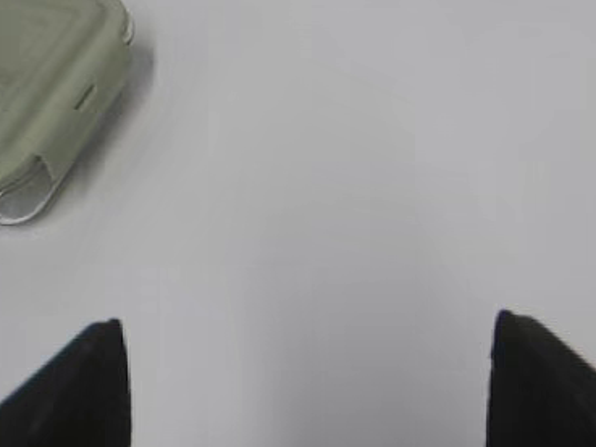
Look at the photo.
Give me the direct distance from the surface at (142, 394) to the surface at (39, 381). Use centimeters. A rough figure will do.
Approx. 27 centimeters
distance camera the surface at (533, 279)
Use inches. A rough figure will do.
Approx. 15 inches
